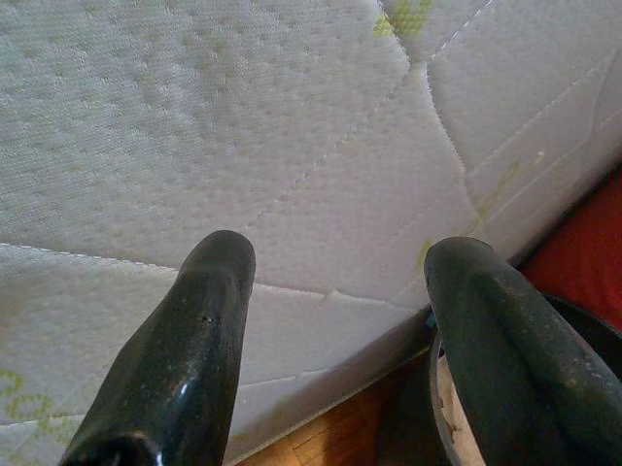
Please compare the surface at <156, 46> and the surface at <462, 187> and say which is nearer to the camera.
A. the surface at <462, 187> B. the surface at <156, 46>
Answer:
B.
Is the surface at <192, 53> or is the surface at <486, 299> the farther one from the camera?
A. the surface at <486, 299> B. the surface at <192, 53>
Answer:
B.
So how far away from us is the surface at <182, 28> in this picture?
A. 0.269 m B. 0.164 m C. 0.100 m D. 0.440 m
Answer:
C.
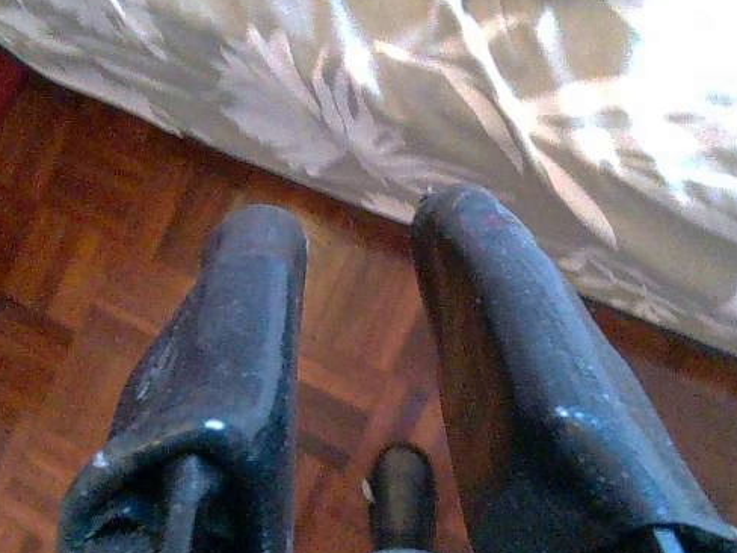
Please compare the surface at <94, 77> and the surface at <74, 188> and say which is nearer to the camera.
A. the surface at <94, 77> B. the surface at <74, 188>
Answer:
A.
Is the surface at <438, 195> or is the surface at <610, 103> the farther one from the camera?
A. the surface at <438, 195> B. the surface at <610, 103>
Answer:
B.
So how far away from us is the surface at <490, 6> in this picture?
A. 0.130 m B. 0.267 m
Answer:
B.
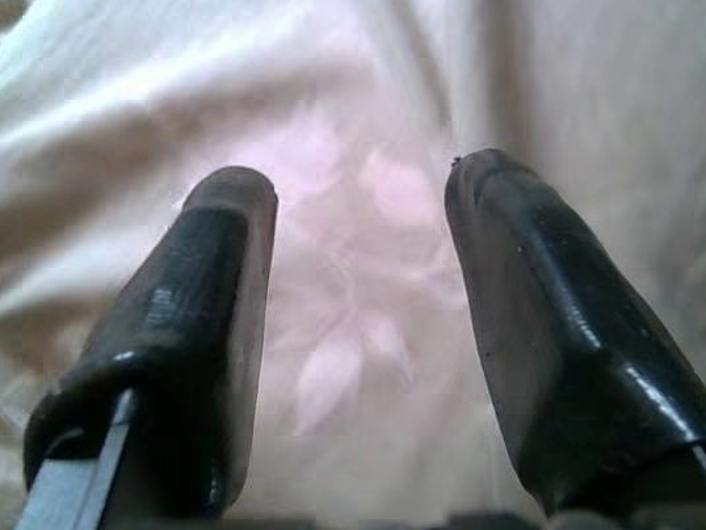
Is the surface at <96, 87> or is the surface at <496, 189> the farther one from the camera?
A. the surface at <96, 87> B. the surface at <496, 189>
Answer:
A.
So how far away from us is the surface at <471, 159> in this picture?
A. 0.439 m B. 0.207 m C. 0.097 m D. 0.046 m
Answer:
C.
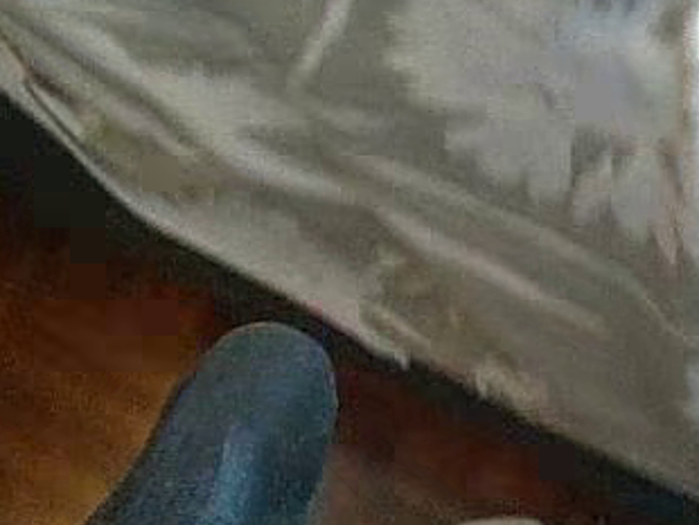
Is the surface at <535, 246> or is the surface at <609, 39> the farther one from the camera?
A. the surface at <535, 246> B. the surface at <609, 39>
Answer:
A.
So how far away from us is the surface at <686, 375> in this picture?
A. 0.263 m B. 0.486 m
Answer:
A.
